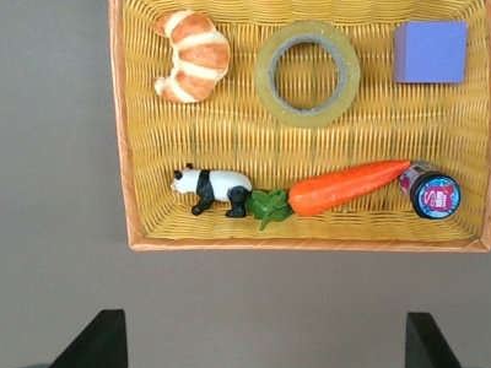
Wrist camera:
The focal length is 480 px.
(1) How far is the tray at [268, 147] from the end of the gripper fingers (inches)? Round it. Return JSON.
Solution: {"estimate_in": 16}
